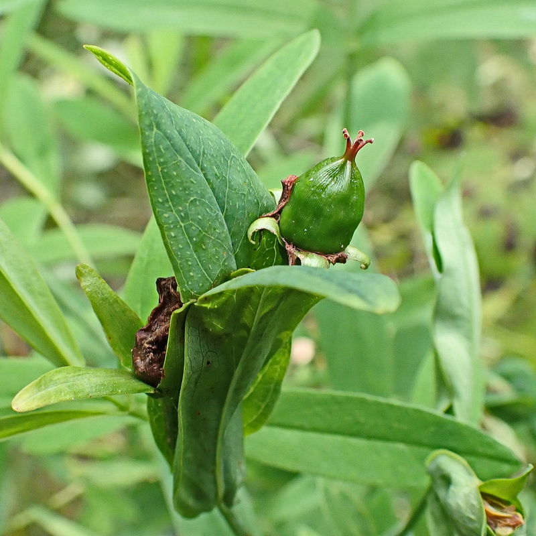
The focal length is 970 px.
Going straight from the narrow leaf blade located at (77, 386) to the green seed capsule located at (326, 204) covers 0.035 meters.
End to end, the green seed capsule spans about 0.015 meters.
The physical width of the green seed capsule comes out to 0.009 meters.
